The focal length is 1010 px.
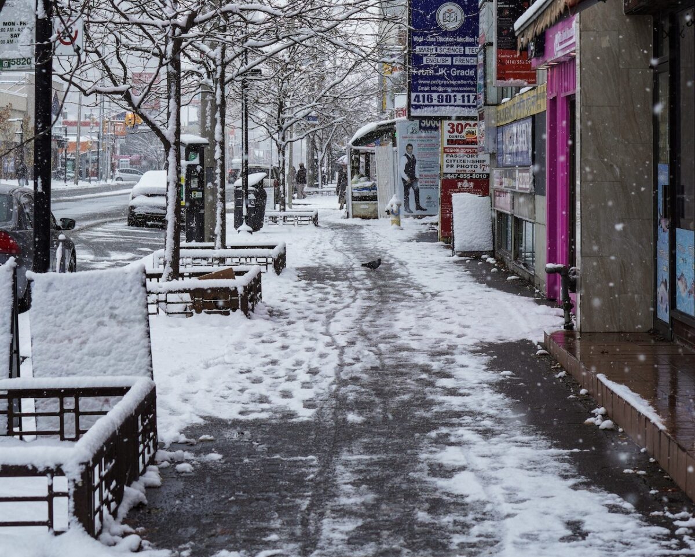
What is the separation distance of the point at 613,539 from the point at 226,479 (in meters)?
2.19

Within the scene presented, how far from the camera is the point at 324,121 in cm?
5784

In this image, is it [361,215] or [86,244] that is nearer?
[86,244]

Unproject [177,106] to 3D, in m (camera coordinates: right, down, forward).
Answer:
(-2.12, -2.15, 12.55)

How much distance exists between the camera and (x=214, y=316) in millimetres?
11633

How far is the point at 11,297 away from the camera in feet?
19.3

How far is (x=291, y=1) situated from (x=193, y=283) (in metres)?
3.97

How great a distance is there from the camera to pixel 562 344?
9.38 m

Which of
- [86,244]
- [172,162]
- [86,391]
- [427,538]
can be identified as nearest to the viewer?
[427,538]

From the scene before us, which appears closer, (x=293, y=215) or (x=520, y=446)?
(x=520, y=446)

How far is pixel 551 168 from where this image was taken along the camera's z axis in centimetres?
1390

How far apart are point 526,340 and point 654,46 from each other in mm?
3226

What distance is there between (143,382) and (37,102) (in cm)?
324

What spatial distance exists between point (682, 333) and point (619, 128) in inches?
86.6

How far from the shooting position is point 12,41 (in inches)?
349

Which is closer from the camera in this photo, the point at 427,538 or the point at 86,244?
the point at 427,538

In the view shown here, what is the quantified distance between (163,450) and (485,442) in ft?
6.71

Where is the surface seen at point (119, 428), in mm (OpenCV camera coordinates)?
(-1132, 746, 4992)

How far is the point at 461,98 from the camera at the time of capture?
21906 mm

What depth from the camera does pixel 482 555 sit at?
177 inches

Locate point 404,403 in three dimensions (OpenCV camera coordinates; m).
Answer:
(0.44, 0.95, 7.68)

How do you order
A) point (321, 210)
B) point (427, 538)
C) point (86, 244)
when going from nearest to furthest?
point (427, 538), point (86, 244), point (321, 210)

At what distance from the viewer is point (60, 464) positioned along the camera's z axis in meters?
4.31
